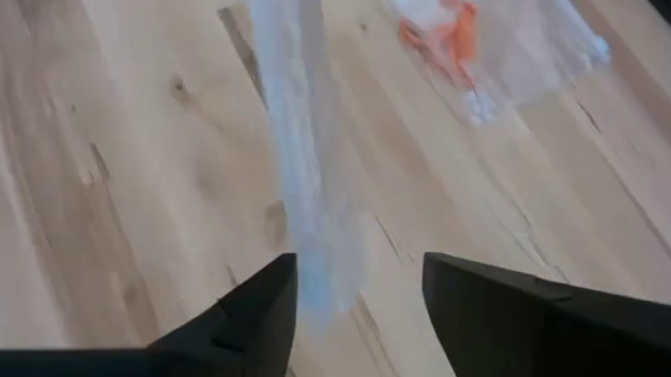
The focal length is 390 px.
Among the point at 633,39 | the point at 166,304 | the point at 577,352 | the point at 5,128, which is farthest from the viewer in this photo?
the point at 633,39

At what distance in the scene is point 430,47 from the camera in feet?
1.039

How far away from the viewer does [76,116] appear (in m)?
0.264

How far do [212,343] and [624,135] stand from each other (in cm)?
36.0

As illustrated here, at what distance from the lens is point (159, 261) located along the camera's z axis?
23.9 cm

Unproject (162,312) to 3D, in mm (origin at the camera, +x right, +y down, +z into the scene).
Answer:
(-106, 75, 230)

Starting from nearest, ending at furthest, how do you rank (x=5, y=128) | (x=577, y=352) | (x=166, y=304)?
1. (x=577, y=352)
2. (x=166, y=304)
3. (x=5, y=128)

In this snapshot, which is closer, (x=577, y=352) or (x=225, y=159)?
(x=577, y=352)

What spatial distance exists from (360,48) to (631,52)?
0.236 meters

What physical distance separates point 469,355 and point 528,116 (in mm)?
270

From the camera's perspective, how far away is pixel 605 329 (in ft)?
0.171

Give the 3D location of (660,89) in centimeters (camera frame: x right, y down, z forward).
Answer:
(27.0, -8.2, 33.2)

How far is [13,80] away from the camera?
267mm

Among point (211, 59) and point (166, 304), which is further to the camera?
point (211, 59)

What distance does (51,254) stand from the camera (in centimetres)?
23.3

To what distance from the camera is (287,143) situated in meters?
0.275

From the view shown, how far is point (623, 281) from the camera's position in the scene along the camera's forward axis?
0.892 feet

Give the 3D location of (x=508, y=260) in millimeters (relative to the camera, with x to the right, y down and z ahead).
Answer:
(118, 49, 267)

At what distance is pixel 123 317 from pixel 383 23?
284 millimetres

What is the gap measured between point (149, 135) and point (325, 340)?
0.594 feet

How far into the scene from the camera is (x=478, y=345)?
0.080 meters
